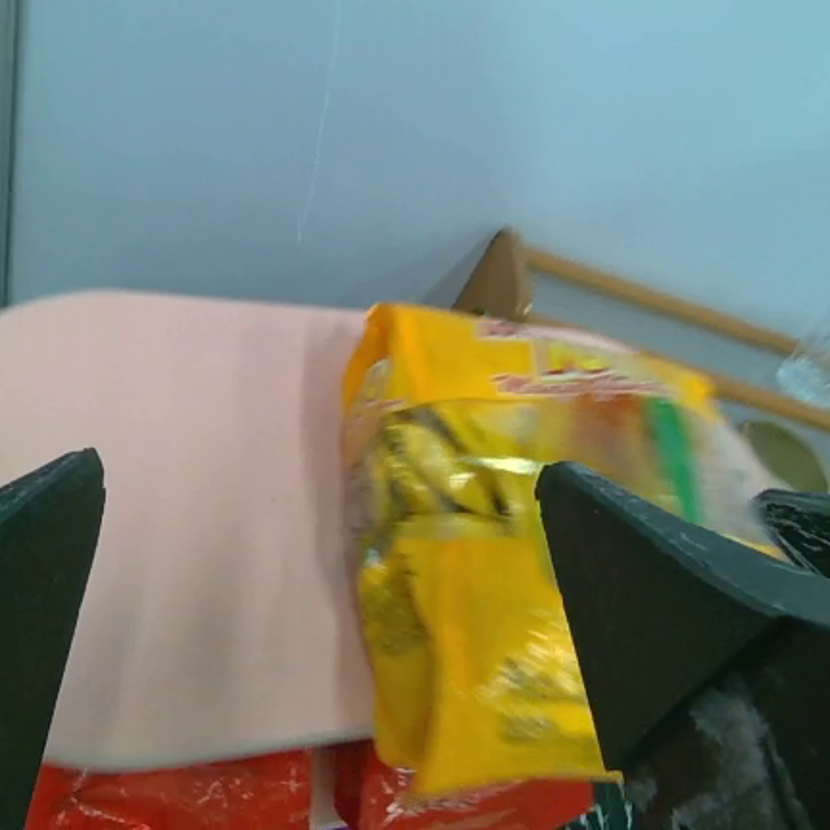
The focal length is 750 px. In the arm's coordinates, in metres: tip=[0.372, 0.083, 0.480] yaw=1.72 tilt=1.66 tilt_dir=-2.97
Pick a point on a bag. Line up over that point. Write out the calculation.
Bag: at (504, 560)
Spot straight below the gripper: (210, 694)
Error right in the image ≈ 0.075 m
Error up in the image ≈ 0.028 m
Image right, in the arm's axes = (cos(yaw), sin(yaw)) = (cos(1.72), sin(1.72)) = (-0.149, 0.989)
Image up, in the arm's axes = (-sin(yaw), cos(yaw)) = (-0.989, -0.149)
Move = error right × image right + error up × image up = 0.075 × (-0.149, 0.989) + 0.028 × (-0.989, -0.149) = (-0.039, 0.070) m
Goal = tip + move = (0.372, 0.083) + (-0.039, 0.070) = (0.333, 0.153) m
Length of the move = √((-0.039)² + 0.070²) = 0.080 m
Already lined up (within 0.02 m)? 0.080 ≥ 0.02, so no
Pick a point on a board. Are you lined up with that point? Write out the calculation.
Board: at (141, 521)
Spot straight below the gripper: (210, 694)
Error right in the image ≈ -0.030 m
Error up in the image ≈ 0.053 m
Image right, in the arm's axes = (cos(yaw), sin(yaw)) = (cos(1.72), sin(1.72)) = (-0.149, 0.989)
Image up, in the arm's axes = (-sin(yaw), cos(yaw)) = (-0.989, -0.149)
Move = error right × image right + error up × image up = -0.030 × (-0.149, 0.989) + 0.053 × (-0.989, -0.149) = (-0.048, -0.038) m
Goal = tip + move = (0.372, 0.083) + (-0.048, -0.038) = (0.324, 0.045) m
Length of the move = √((-0.048)² + (-0.038)²) = 0.061 m
Lined up (within 0.02 m)? 0.061 ≥ 0.02, so no
